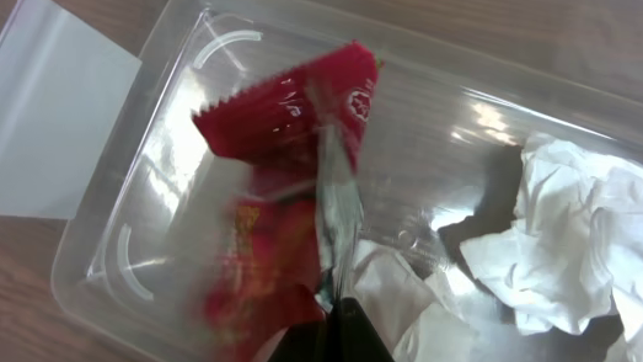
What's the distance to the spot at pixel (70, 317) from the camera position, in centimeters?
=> 21.1 centimeters
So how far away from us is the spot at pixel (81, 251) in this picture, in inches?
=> 8.3 inches
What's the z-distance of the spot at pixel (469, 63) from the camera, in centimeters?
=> 19.6 centimeters
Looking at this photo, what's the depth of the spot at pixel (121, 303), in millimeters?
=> 206 millimeters
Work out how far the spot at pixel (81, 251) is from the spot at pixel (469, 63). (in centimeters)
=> 22.0 centimeters
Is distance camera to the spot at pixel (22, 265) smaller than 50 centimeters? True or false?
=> True
